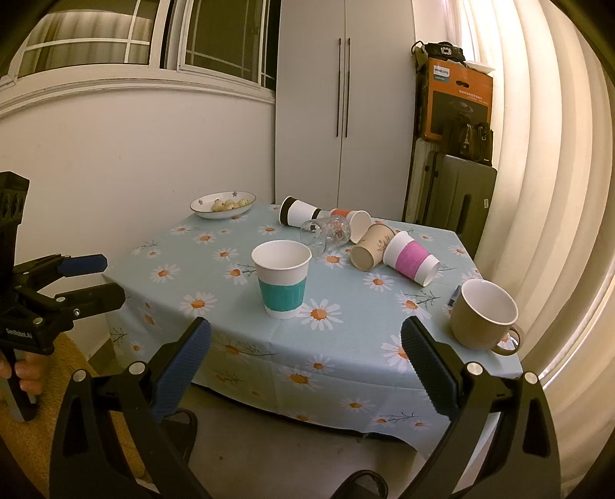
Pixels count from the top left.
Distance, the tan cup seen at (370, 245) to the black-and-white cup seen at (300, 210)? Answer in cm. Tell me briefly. About 21.3 cm, straight-line.
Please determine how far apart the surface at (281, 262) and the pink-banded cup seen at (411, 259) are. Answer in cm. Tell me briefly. Around 22.4 cm.
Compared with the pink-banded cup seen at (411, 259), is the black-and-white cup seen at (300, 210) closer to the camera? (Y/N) N
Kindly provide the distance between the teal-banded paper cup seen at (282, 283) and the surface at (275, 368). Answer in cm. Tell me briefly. Estimated: 12.7 cm.
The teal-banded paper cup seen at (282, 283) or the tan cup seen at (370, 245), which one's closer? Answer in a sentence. The nearer one is the teal-banded paper cup.
